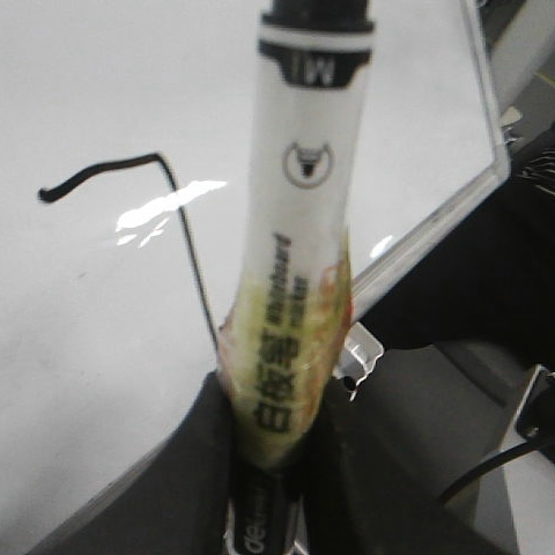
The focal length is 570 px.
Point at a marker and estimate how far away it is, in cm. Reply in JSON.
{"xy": [285, 330], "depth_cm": 8.5}
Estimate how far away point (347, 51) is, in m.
0.066
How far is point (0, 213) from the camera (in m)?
0.169
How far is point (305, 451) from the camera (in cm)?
9.8
